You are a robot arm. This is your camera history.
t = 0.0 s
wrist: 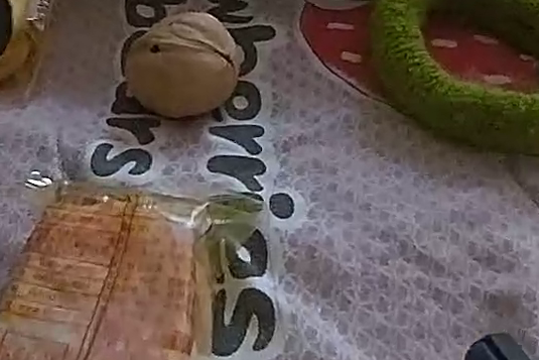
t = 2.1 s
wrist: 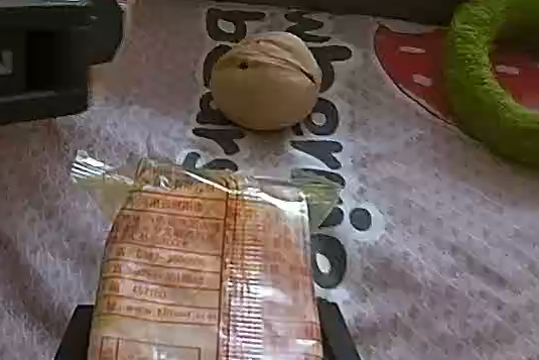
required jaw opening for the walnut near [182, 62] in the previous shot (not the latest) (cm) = 3.5
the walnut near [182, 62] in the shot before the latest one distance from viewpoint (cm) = 17.4
